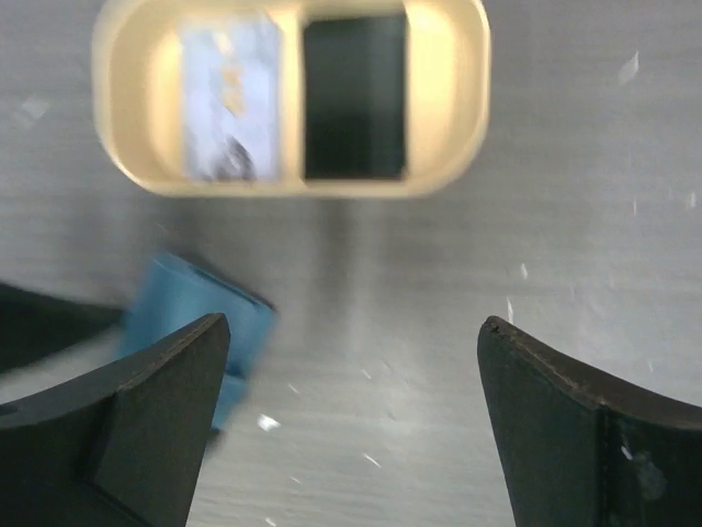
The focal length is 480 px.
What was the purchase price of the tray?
The photo cannot tell the price of the tray.
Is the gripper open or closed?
It is open.
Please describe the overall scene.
A robot gripper with dark jaws is positioned above a grey, scuffed surface. A tan tray with rounded corners, holding a pale card-like item and a black rectangular item, is at the top of the view. A blue object lies partly behind the left jaw.
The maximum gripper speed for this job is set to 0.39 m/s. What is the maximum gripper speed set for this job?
0.39 m/s.
Let me know the depth of the oval tan tray at (x=119, y=122). I need it in centimetres. Leave out the unit.
24.6
